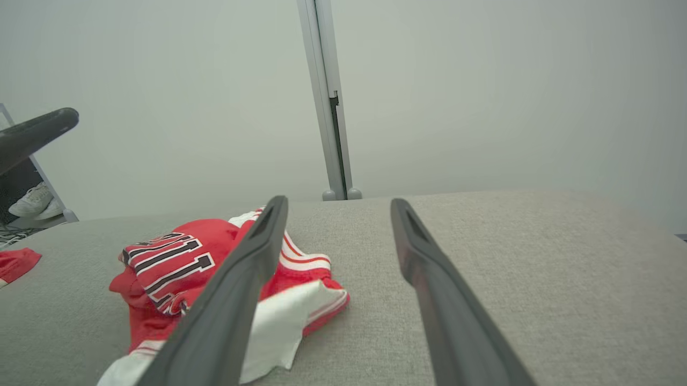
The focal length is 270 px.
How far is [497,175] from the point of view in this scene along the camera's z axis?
0.65 meters

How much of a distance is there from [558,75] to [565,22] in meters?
0.10

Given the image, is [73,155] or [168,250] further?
[73,155]

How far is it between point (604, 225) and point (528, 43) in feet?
1.35

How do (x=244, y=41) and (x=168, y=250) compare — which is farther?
(x=244, y=41)

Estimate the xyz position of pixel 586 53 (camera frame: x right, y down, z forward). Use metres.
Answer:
(0.495, -0.277, 0.504)

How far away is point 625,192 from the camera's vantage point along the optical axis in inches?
24.45

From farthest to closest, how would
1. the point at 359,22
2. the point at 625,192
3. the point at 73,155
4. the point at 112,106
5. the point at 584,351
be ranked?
the point at 73,155 > the point at 112,106 > the point at 625,192 > the point at 359,22 > the point at 584,351

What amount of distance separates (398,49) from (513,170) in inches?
15.74

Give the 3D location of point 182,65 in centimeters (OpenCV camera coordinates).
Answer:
(-38.1, -30.0, 61.4)

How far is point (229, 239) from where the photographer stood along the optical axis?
22.5 cm

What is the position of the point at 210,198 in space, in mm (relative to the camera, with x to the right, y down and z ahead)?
(-396, 22, 783)

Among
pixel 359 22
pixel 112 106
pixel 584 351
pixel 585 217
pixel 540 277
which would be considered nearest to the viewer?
pixel 584 351

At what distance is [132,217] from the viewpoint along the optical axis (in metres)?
0.49

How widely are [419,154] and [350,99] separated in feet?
0.70

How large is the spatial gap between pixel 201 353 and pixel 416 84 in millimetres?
618

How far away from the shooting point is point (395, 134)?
0.63m

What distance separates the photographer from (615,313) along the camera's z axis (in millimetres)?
191

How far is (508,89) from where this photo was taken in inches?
21.88

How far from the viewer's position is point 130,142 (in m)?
0.73

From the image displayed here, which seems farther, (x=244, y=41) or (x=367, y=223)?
(x=244, y=41)

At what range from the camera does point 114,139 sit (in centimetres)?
73.0

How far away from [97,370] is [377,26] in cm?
64.8
